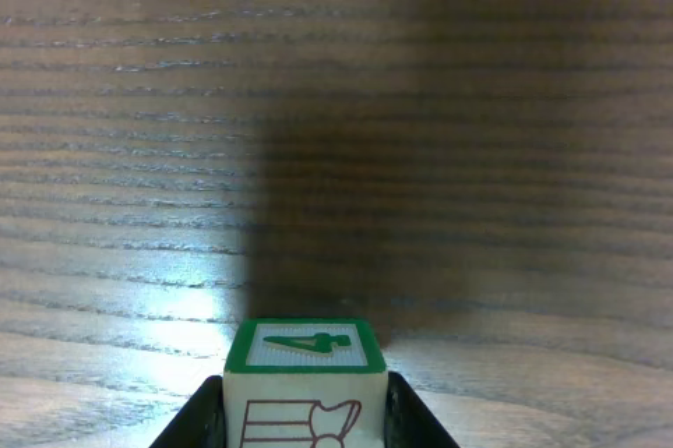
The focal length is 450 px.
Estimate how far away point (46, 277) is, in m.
0.112
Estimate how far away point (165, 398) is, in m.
0.117
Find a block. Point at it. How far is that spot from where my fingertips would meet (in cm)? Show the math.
Where the fingertips would meet: pixel (296, 415), depth ~ 9.5 cm
Block: pixel (306, 376), depth ~ 8.1 cm
Ahead = object depth - fingertip depth = 8.1 - 9.5 = -1.4 cm
Right of the fingertips ~ 0.2 cm
Down from the fingertips ~ -1.2 cm
Total distance = sqrt(ahead**2 + right**2 + down**2) = sqrt((-1.4)**2 + 0.2**2 + (-1.2)**2) = 1.9 cm
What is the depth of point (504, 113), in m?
0.096
